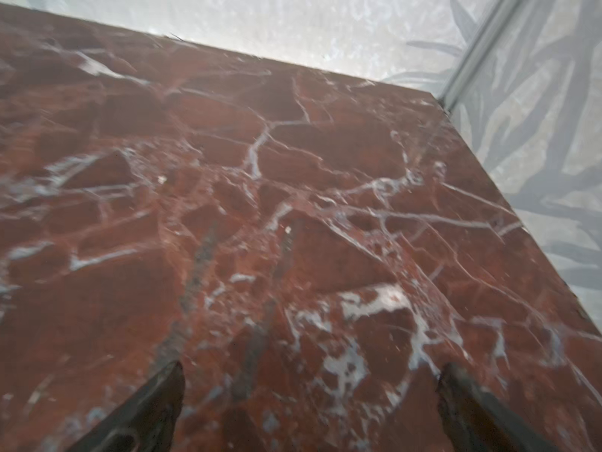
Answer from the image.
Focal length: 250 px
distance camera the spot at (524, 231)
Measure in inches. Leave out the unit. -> 9.7
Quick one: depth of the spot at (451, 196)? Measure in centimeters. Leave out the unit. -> 25.6
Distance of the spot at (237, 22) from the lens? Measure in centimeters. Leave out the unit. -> 35.8
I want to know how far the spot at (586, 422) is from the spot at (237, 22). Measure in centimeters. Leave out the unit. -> 50.5
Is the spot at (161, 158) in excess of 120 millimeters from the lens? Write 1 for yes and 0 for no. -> 1
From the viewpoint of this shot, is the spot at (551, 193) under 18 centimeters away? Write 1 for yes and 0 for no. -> 0
